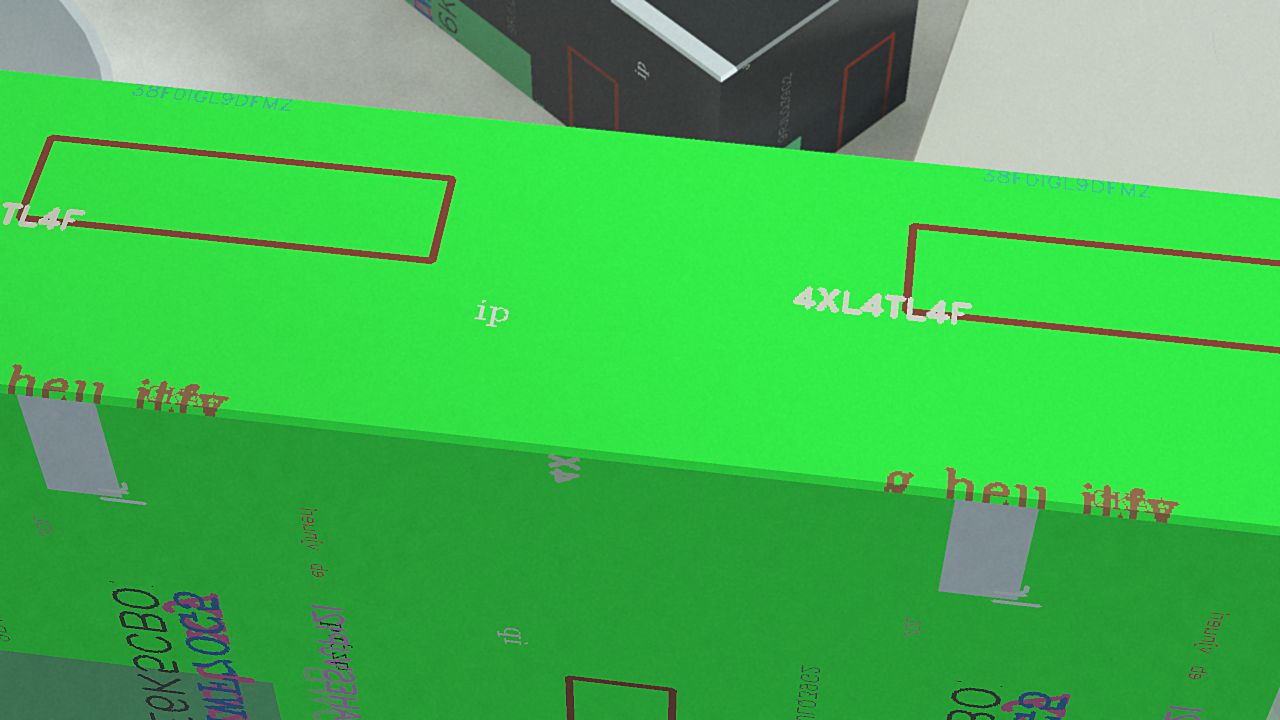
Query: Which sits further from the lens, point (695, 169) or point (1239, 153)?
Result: Farther: point (1239, 153)
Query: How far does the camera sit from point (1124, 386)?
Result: Looks like 30.1 cm.
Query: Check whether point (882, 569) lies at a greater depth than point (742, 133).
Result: No.
